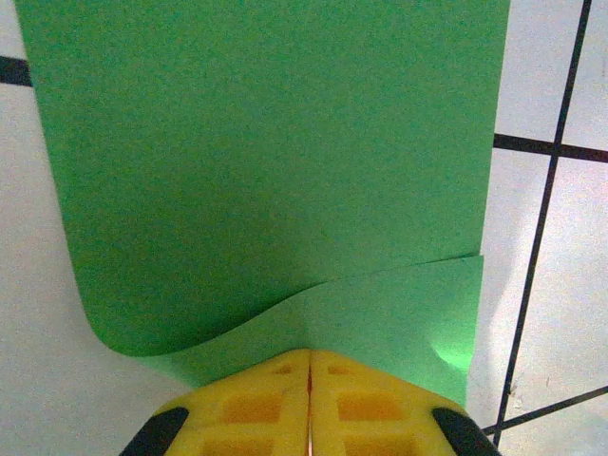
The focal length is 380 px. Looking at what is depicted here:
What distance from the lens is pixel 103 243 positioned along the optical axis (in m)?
0.07

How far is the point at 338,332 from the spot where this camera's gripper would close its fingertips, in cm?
1.2

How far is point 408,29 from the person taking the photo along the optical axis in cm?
8.6

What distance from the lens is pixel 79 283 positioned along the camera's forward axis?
0.07 meters

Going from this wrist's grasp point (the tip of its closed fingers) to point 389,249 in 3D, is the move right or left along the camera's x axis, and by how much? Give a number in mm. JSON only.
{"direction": "right", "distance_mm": 21}

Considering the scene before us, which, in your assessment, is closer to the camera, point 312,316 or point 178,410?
point 178,410

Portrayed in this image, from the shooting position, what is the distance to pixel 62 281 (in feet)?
0.22

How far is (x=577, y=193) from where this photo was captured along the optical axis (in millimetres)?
128

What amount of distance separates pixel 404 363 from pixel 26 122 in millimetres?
104

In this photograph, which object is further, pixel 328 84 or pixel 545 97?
pixel 545 97

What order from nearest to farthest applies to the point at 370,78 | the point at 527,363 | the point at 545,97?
the point at 370,78
the point at 545,97
the point at 527,363

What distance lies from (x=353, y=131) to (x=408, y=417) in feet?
0.19

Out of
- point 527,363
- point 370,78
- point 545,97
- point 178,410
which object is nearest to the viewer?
point 178,410

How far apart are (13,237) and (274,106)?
5.2 cm

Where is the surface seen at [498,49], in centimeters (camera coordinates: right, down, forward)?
(5.2, -4.8, 9.9)

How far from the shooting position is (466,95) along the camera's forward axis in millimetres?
98

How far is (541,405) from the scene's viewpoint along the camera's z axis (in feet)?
0.48

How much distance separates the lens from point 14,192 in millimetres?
61

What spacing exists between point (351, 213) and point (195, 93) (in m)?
0.04

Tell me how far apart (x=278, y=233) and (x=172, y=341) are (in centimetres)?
3.2

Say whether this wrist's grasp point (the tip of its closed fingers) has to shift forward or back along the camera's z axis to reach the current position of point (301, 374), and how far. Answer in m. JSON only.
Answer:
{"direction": "back", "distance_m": 0.018}

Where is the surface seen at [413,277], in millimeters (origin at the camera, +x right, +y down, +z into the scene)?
(30, 13, 102)

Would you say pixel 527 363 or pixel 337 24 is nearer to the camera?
pixel 337 24

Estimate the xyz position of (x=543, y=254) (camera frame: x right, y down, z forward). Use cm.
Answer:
(8.3, 0.8, 12.7)

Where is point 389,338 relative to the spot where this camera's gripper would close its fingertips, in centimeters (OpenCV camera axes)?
(2.2, -0.4, 0.9)

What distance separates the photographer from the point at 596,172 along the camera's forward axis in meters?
0.13

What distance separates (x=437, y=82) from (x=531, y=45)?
0.04m
